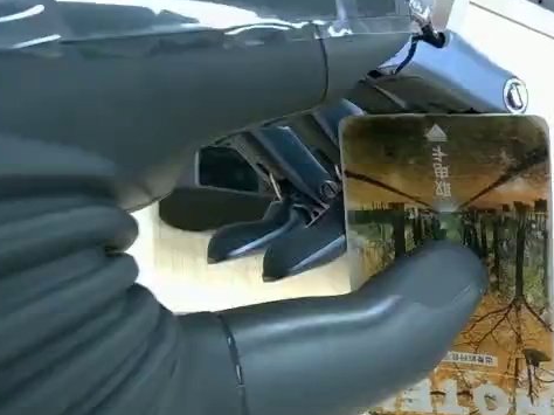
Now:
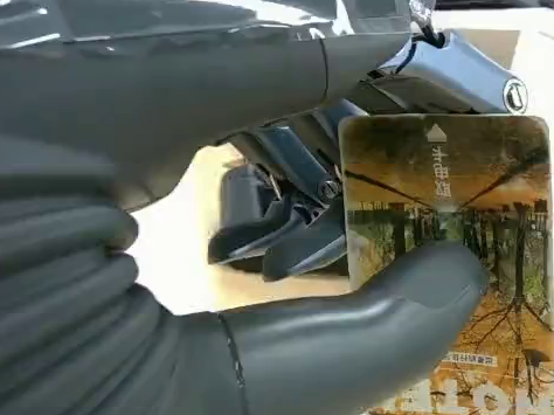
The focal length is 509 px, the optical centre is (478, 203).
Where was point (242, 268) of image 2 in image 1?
[180, 226]
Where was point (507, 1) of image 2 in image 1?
out of view
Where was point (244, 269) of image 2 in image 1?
[182, 227]
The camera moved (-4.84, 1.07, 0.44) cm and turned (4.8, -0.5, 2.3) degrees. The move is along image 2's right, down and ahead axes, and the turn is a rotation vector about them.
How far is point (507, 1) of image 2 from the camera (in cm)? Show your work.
In image 1: out of view, so can't triangulate
Depth ~ 38.1 cm
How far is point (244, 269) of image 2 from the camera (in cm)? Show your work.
In image 1: (182, 227)
Lens distortion: small
With the camera's turn undone = (182, 227) rotated by (-4.8, 0.5, -2.3) degrees = (188, 282)
Parallax in x = 188 - 244 = -56 px
Pixels from centre = 188 - 478 = -290 px
Depth = (focal length * move right - pixels from centre * move ahead) / parallax = (509 * (-4.84) - (-290) * 0.44) / (-56) = (-2463.56 - (-127.6)) / (-56) = -2335.96 / (-56) = 41.7 cm
